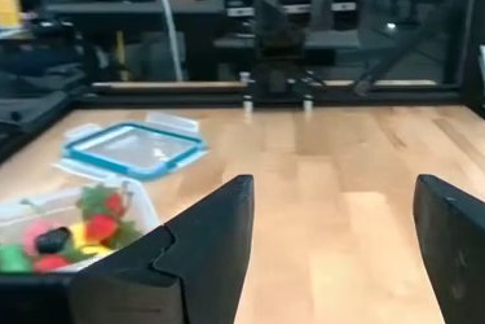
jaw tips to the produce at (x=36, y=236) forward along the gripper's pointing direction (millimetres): 176
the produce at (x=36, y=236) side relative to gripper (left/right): left
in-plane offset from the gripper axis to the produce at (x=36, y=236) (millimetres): left by 215, down by 140
